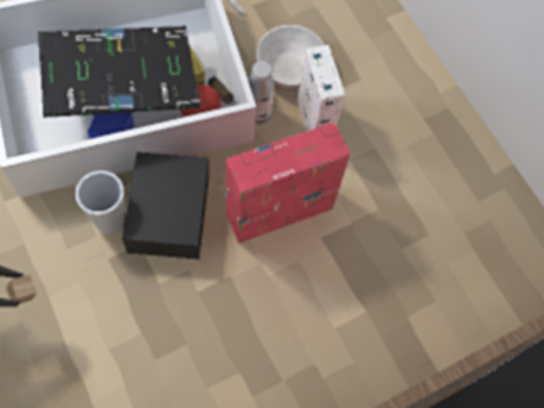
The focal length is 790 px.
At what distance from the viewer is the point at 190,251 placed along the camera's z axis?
4.051 ft

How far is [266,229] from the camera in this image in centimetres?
127.5

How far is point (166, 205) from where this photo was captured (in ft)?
4.041

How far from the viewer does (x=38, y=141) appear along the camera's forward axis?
4.373 ft

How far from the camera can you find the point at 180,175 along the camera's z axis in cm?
125.3

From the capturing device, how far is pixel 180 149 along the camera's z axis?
1308mm

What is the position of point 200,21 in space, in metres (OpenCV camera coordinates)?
(-0.132, -0.338, 1.444)

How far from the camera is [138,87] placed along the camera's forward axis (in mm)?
1259

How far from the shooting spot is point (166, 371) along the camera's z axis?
1200 millimetres

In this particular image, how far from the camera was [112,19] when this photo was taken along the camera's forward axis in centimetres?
140.9

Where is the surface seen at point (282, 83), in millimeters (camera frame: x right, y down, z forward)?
(17, -207, 1352)

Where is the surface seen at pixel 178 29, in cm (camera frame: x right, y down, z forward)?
(-15.9, -29.7, 133.1)
